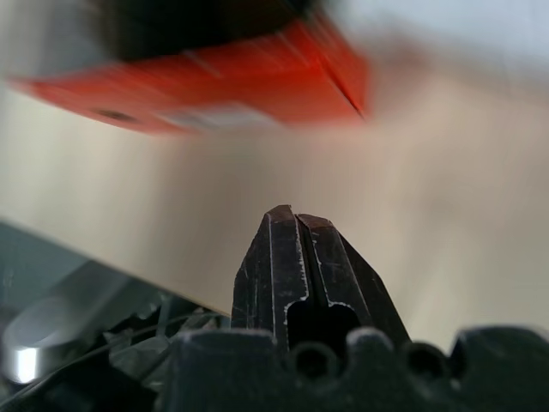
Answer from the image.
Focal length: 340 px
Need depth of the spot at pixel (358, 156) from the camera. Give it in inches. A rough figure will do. 7 in.
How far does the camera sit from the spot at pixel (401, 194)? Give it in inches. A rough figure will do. 6 in.
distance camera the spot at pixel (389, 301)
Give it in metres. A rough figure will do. 0.06 m.
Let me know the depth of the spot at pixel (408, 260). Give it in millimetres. 157 mm.
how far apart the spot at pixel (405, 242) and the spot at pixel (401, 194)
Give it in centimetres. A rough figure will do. 2 cm.
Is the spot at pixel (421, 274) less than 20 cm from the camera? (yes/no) Yes.
